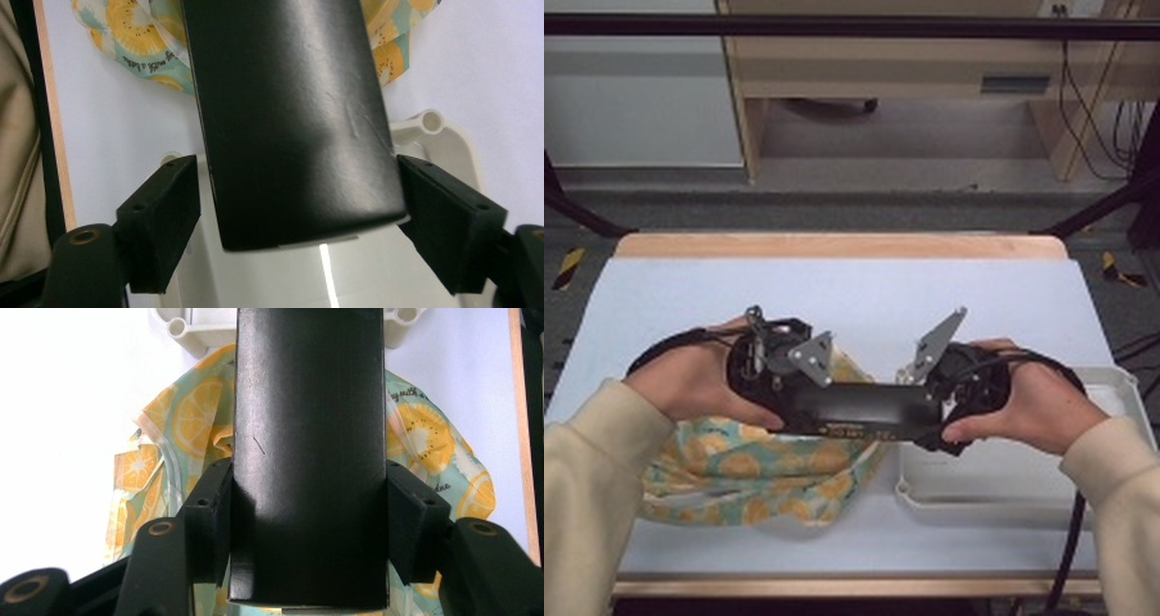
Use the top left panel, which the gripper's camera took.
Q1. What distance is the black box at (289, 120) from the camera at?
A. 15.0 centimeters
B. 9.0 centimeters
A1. B

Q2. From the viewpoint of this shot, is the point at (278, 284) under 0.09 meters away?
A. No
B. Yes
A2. A

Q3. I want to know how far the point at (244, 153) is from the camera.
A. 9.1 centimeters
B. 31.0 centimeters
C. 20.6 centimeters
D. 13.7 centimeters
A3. A

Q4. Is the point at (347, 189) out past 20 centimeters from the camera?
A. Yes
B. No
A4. B

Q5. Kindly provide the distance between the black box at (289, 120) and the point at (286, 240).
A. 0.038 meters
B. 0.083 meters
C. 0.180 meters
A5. A

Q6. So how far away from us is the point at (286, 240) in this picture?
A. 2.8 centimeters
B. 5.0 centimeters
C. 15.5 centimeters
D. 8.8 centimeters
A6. D

